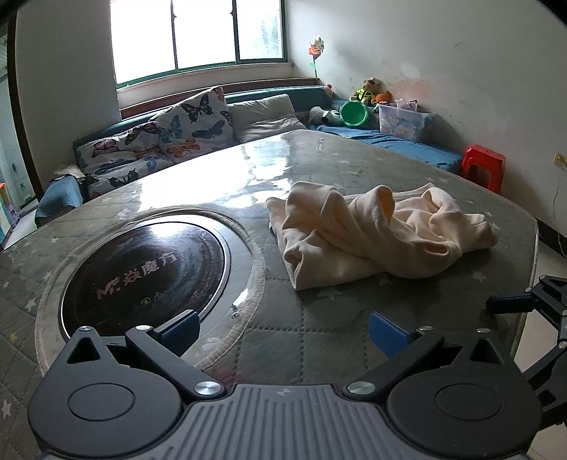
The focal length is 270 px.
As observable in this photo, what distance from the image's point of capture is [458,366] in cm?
6.2

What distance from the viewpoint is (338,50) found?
2.049 m

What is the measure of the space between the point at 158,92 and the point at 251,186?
2387mm

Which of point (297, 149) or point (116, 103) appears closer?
point (297, 149)

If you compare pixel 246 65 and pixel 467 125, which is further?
pixel 246 65

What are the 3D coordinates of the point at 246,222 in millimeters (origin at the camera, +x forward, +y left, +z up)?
(349, 52, 36)

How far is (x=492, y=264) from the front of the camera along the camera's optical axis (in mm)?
257

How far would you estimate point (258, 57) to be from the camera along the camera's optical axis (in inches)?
97.45

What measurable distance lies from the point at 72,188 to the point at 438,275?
1.535 m

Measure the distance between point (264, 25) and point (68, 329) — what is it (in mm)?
3424

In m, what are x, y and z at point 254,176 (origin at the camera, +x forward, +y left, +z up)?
(0.475, 0.056, 0.136)

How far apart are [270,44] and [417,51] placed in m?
1.803

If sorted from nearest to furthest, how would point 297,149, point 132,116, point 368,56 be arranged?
1. point 297,149
2. point 132,116
3. point 368,56

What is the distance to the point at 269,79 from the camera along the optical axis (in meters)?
2.555

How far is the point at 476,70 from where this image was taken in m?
1.160

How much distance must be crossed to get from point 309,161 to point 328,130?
1.648m

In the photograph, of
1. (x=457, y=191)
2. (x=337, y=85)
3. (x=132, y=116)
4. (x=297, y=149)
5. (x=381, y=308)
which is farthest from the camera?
(x=337, y=85)

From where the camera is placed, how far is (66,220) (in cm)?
41.0

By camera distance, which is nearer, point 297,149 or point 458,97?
point 297,149

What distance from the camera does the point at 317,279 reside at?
0.241 meters

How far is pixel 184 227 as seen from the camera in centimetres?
35.3

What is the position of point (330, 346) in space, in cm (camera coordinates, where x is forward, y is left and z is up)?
(20.0, -3.6, -7.7)

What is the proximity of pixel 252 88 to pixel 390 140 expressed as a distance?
4.587ft
